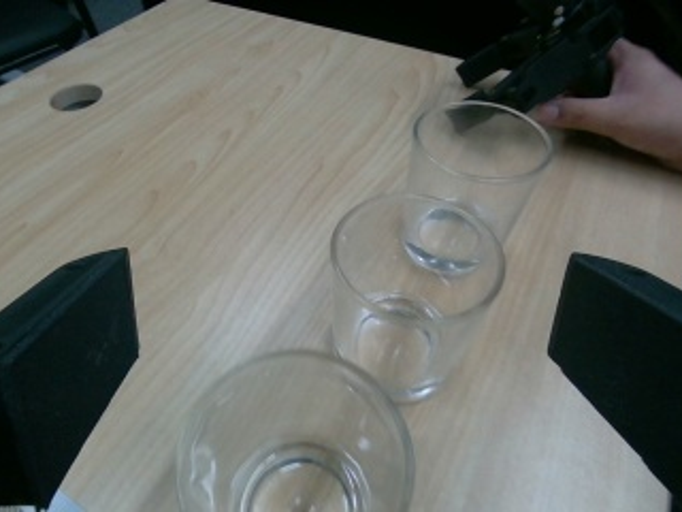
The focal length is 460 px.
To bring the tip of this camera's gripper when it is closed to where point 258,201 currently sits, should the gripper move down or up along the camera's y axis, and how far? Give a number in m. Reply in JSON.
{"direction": "up", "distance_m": 0.047}

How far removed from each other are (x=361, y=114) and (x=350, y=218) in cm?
23.4

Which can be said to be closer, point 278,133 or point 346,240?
point 346,240

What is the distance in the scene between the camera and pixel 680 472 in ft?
0.239

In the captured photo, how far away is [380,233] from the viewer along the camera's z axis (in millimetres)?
236

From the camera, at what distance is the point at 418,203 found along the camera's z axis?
0.223m

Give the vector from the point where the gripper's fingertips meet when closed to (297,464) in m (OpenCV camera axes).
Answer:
(-0.021, 0.089, 0.098)

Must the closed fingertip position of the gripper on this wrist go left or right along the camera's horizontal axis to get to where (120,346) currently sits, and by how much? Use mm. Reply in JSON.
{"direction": "left", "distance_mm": 42}

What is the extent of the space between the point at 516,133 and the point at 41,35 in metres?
1.025

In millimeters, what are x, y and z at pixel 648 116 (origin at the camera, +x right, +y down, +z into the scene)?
(218, -100, 348)

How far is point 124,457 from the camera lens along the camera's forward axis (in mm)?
215

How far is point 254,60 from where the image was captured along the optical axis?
0.482 m

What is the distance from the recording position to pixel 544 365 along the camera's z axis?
0.261 m

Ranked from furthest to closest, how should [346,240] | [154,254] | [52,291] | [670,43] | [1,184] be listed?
[670,43], [1,184], [154,254], [346,240], [52,291]

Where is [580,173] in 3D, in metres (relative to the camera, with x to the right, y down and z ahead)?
(0.183, -0.063, 0.372)

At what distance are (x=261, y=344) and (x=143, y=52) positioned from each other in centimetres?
40.0

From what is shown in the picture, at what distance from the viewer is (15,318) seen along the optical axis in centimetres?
6.2

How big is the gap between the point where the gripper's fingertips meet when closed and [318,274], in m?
0.185

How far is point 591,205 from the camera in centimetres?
34.8

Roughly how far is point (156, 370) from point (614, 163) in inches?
14.56

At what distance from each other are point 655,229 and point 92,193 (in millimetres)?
406

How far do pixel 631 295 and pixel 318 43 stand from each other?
50.0cm

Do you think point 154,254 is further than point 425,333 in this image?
Yes

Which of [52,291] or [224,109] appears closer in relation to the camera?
[52,291]

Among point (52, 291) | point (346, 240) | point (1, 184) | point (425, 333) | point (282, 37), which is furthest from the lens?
point (282, 37)

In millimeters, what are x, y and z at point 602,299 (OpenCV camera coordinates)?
(46, 8, 86)

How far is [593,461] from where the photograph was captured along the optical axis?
0.228m
